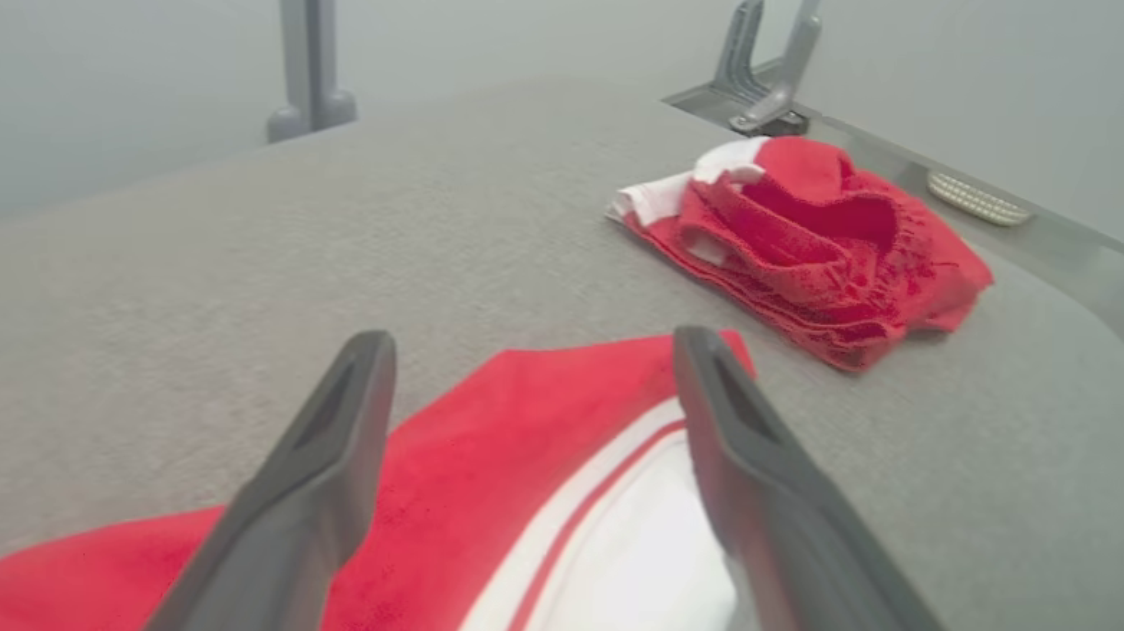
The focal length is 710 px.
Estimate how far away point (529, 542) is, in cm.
19.3
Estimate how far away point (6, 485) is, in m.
0.219
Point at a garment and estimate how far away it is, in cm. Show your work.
Location: (798, 232)
Edge pixels: (696, 166), (948, 331)
Size in the image = √((948 − 696)² + (331 − 166)²) = 301 px
True size ≈ 15.6 cm
Distance = focal length × true size ÷ size in the image = 710 × 15.6 ÷ 301 = 36.8 cm
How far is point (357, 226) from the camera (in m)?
0.362
